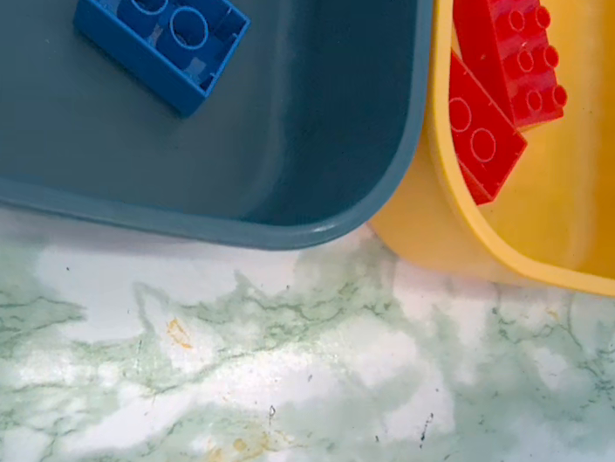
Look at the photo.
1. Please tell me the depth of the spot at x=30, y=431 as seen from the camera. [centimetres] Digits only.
17.3
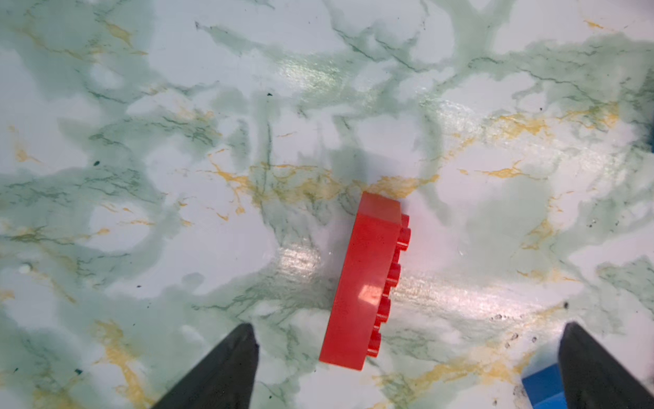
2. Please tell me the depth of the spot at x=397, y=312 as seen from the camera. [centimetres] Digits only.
19.1
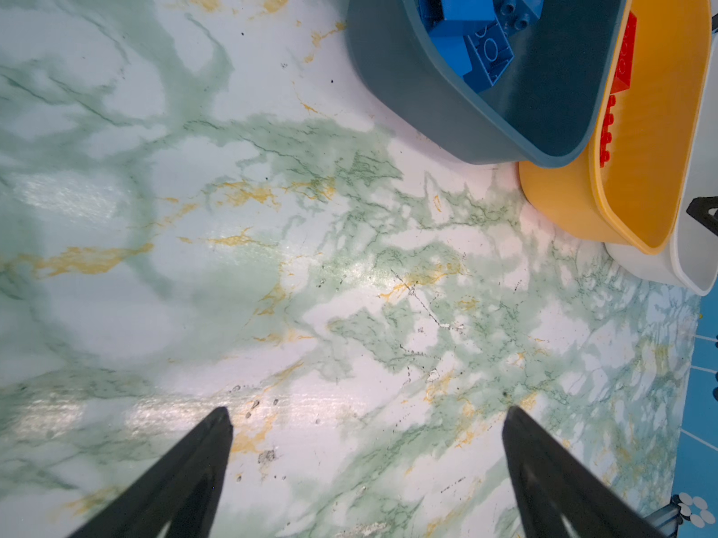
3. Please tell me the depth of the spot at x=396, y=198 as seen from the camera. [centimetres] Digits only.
19.6
